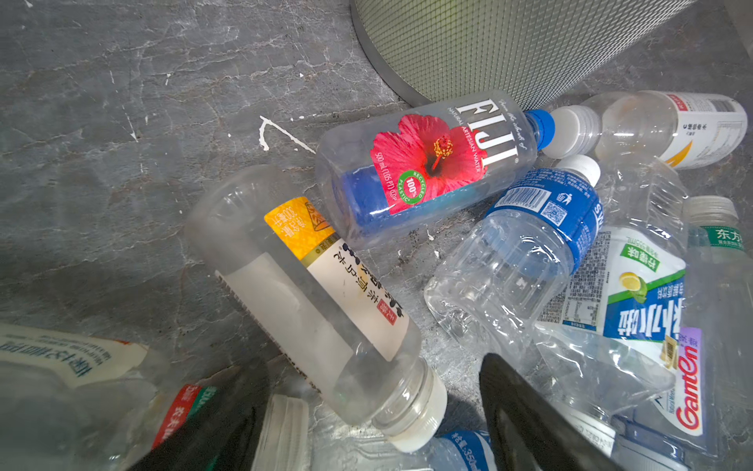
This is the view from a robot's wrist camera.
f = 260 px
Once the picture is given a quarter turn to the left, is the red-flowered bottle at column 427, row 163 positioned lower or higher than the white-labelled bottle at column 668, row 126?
lower
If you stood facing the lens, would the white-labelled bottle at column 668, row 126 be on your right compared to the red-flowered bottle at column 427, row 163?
no
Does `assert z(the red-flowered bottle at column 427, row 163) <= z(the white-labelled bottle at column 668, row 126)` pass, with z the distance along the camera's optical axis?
yes
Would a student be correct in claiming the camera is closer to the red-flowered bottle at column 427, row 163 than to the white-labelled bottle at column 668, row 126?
yes
